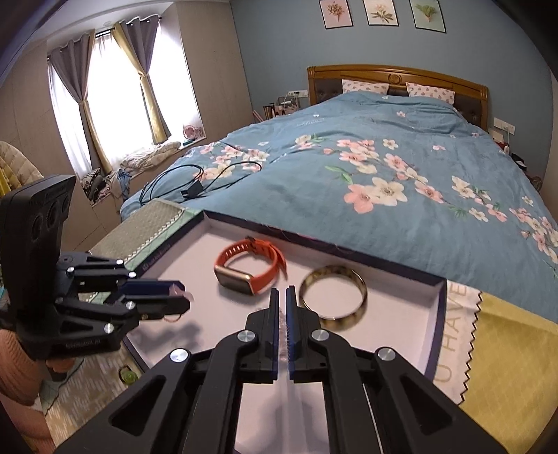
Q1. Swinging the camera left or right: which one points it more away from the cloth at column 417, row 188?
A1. left

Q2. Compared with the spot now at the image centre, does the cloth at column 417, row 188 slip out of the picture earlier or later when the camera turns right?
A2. later

